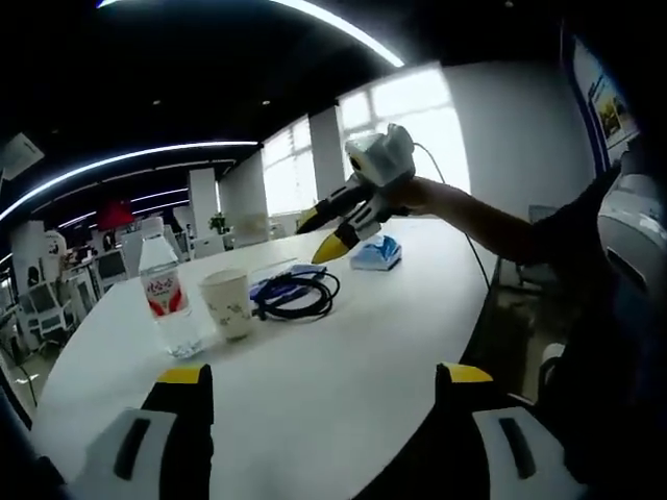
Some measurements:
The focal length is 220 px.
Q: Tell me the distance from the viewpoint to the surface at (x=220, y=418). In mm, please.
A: 138 millimeters
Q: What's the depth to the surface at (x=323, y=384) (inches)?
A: 7.1 inches
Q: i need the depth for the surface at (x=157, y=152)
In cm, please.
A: 330.8 centimeters
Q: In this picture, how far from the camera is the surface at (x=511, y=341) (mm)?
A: 1086 millimeters
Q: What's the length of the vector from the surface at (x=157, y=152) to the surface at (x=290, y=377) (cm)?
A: 554.2 centimeters
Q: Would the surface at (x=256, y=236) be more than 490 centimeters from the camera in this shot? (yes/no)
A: no
